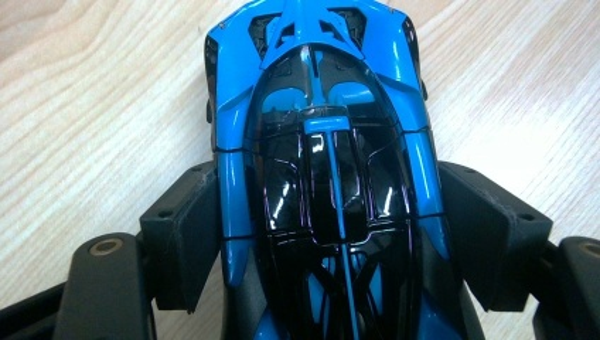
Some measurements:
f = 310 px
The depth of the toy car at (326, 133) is 3.1 inches.
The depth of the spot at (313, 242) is 3.0 inches.
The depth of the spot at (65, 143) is 4.9 inches.
